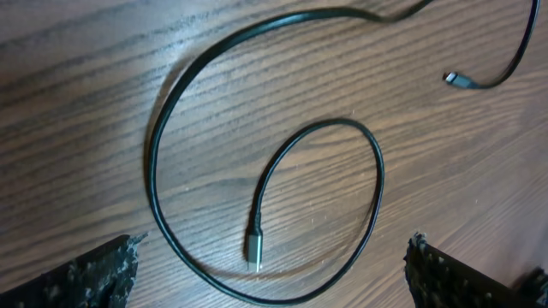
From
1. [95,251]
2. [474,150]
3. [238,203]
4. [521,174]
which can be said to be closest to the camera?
[95,251]

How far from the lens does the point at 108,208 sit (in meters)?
0.154

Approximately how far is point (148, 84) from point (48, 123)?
0.050m

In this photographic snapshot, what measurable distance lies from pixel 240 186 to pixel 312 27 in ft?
0.385

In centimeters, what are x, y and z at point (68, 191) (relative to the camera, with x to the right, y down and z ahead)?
(-10.8, 1.9, 14.4)

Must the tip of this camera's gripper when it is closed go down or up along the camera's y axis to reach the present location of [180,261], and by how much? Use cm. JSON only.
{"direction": "down", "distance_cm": 3.6}

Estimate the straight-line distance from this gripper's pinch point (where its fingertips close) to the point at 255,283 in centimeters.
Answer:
13.6

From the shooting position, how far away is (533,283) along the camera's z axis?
46.5 cm

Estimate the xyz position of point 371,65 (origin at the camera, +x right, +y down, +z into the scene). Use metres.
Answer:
(0.074, -0.069, 0.214)

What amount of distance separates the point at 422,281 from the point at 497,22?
30.8 centimetres

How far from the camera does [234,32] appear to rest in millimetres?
163

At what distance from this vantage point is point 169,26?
147 mm

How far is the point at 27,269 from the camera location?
144 mm

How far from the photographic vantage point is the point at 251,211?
0.196 metres

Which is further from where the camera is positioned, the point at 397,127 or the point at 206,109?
the point at 397,127

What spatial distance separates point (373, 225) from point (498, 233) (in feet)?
0.853

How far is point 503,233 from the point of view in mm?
390

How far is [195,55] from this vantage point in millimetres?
156

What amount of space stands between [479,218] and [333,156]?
261 mm

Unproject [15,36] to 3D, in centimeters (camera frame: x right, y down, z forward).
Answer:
(-11.4, -5.2, 12.2)

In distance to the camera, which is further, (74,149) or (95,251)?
(74,149)

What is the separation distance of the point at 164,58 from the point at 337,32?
4.64 inches

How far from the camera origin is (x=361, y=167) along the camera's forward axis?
0.771 feet

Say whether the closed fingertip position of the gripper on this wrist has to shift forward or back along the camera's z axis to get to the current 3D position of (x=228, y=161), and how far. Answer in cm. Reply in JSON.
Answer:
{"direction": "forward", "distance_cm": 8.5}

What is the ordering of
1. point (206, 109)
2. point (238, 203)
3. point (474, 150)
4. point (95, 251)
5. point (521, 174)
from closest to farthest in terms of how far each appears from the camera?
point (95, 251) → point (206, 109) → point (238, 203) → point (474, 150) → point (521, 174)

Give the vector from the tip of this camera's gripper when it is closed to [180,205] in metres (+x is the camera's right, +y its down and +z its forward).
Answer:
(-0.058, -0.002, 0.077)

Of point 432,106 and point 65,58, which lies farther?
point 432,106
